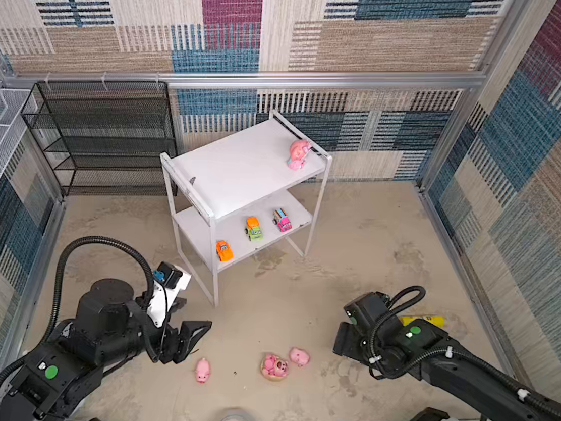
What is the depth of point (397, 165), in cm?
123.3
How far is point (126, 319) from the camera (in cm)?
51.7
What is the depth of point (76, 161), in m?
1.153
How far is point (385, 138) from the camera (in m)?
1.147
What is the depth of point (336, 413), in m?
0.809
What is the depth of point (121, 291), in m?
0.514
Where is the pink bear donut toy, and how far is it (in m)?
(274, 368), 0.837 m
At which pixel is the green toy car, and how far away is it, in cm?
(253, 228), 88.2 cm
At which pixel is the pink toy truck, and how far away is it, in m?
(284, 224), 0.898 m
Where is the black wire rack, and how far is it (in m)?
(97, 137), 1.120 m
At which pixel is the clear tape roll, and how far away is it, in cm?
(249, 419), 77.5 cm
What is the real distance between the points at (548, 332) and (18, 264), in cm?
126.6
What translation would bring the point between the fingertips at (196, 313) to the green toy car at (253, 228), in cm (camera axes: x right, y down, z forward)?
11.3, -14.6, 20.6
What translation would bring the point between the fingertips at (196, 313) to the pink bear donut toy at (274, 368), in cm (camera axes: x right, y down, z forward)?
15.7, 15.8, 16.1
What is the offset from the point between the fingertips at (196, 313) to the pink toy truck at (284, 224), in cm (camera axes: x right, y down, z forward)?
18.8, -15.5, 22.2
